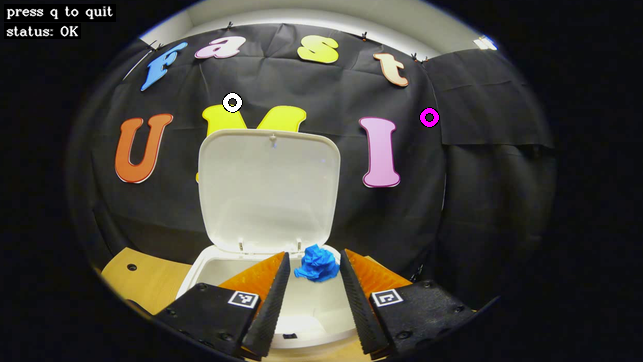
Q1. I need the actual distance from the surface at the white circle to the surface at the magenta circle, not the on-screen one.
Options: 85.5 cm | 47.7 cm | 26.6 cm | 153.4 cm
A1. 85.5 cm

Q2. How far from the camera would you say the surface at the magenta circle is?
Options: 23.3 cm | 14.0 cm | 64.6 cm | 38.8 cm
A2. 64.6 cm

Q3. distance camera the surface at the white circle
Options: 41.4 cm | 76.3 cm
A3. 41.4 cm

